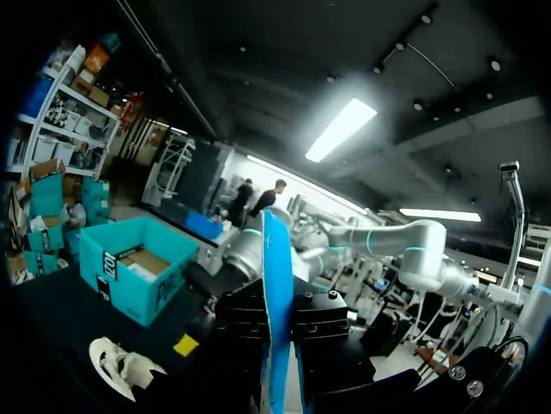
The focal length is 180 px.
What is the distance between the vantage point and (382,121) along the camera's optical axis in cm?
203.7

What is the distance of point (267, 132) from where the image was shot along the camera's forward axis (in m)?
4.35

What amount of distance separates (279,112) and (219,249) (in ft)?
9.77

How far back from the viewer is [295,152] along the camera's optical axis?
4747mm

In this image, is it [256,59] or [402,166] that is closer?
[256,59]

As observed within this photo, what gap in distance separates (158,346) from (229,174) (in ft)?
16.14

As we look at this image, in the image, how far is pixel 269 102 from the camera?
303.1 centimetres

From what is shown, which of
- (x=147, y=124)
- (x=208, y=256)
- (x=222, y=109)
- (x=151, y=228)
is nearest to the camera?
(x=151, y=228)

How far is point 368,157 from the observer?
9.462 ft

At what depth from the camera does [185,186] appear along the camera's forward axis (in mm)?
1997

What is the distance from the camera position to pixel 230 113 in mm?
4133

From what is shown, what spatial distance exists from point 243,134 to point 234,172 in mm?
1161

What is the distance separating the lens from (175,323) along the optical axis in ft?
1.28

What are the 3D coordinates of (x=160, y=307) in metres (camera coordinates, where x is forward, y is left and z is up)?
(0.398, 0.355, -0.281)

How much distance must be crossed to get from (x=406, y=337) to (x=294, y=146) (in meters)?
4.81

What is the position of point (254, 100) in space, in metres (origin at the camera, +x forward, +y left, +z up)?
(3.172, 0.534, 2.264)

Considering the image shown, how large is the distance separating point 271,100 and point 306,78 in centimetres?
106.4

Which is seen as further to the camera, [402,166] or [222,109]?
[222,109]

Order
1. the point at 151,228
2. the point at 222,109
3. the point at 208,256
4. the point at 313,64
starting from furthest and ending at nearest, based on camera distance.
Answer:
the point at 222,109 → the point at 313,64 → the point at 208,256 → the point at 151,228

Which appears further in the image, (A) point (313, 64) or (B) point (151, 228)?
(A) point (313, 64)

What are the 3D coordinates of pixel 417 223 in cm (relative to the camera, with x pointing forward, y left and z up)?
(38.4, -36.4, -3.0)

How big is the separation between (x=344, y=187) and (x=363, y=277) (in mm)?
3161

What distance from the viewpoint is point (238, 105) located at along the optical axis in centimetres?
362.6
